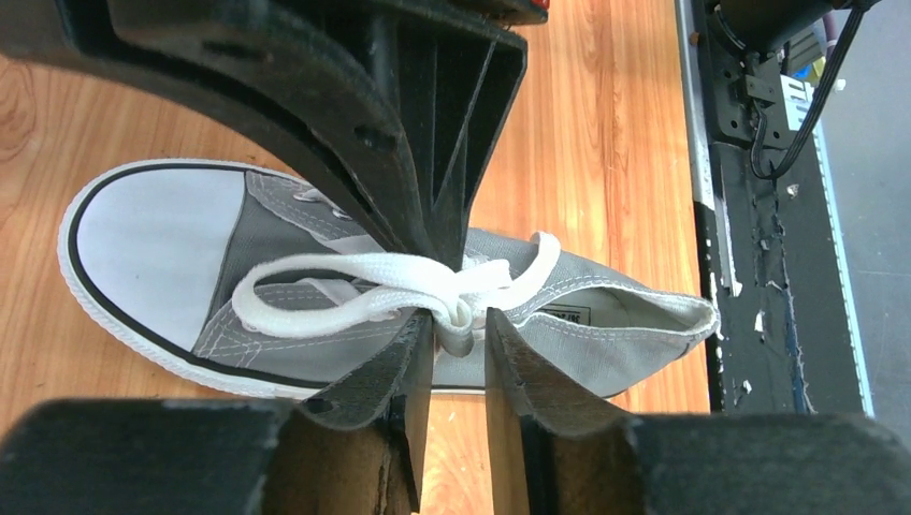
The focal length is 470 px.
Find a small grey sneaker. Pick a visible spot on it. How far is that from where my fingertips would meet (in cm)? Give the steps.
Where the fingertips would meet: pixel (459, 316), depth ≈ 14.9 cm
Small grey sneaker: pixel (222, 268), depth ≈ 16.4 cm
Ahead = object depth − fingertip depth = 16.4 − 14.9 = 1.5 cm
Right of the fingertips ≈ -8.4 cm
Down from the fingertips ≈ -1.5 cm
Distance = √(ahead² + right² + down²) = √(1.5² + (-8.4)² + (-1.5)²) = 8.7 cm
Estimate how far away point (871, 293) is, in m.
0.340
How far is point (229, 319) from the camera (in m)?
0.164
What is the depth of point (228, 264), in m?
0.165
